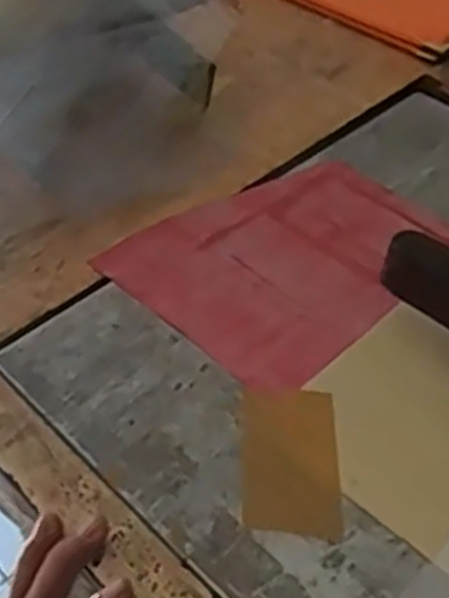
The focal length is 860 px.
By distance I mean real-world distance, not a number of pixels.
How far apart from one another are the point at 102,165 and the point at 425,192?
0.222 m

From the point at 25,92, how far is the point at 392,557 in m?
0.384

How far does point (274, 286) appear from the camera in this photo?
21.24 inches

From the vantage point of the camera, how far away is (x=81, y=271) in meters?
0.543

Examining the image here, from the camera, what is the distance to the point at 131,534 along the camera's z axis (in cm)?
41.9

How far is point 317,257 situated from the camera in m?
0.554

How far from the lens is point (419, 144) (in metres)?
0.635

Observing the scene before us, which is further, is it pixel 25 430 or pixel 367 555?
pixel 25 430

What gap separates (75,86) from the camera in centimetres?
60.5

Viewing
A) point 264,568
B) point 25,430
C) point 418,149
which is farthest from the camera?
point 418,149

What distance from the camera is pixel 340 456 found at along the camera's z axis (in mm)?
449

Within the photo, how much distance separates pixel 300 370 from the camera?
488 mm

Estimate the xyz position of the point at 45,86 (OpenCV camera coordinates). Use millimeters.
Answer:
(-126, -150, 596)

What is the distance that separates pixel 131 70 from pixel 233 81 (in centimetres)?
10.2

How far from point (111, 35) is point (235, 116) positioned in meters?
0.112

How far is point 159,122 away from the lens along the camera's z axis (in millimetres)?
620

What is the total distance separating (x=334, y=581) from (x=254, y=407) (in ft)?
0.335

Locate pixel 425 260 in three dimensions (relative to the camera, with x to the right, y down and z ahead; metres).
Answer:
(0.108, -0.021, 0.478)

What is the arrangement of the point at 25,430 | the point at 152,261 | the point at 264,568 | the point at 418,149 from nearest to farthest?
the point at 264,568 → the point at 25,430 → the point at 152,261 → the point at 418,149

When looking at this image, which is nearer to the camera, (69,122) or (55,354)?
(55,354)

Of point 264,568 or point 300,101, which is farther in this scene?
point 300,101

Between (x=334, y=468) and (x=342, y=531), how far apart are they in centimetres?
3.4

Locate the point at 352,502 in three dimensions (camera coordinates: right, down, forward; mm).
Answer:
(62, 99, 432)
